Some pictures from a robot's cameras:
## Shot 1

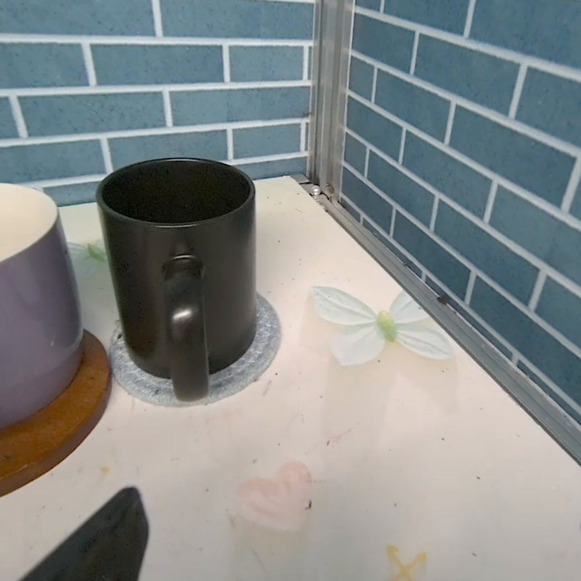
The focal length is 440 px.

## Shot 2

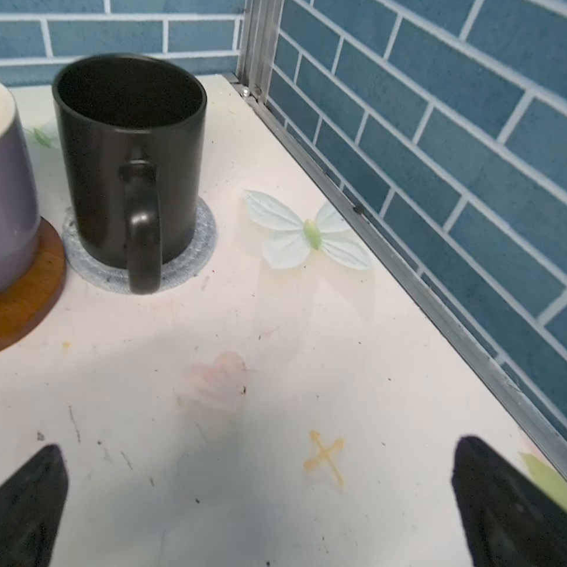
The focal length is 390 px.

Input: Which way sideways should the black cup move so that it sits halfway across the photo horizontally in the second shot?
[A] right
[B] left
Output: [A]
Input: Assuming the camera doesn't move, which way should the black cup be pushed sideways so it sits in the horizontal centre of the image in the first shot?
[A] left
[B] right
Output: [B]
